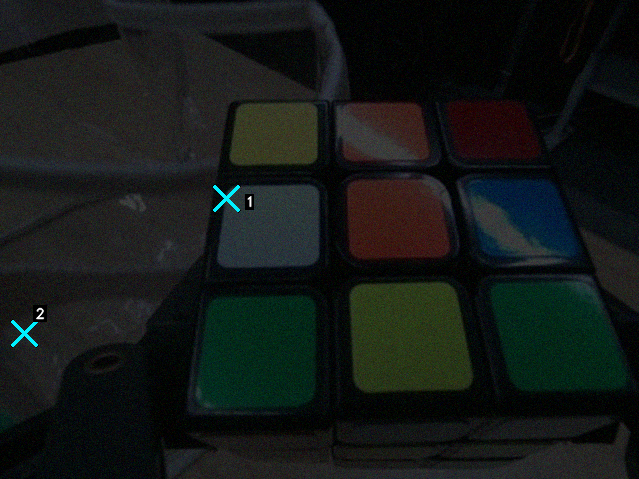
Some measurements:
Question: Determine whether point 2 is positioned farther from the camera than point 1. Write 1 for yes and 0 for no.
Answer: 1

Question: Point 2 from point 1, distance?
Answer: Approximately 29.0 cm.

